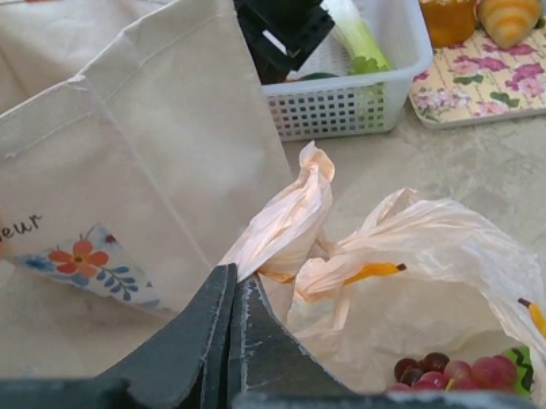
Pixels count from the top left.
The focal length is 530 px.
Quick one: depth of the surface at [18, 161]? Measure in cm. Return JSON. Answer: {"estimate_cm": 31.6}
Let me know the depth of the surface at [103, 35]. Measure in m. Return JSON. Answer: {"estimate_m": 0.504}
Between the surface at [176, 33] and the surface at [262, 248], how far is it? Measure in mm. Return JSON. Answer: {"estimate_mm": 257}
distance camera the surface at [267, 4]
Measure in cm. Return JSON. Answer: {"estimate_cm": 55.0}
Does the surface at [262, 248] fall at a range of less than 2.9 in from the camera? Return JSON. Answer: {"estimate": false}
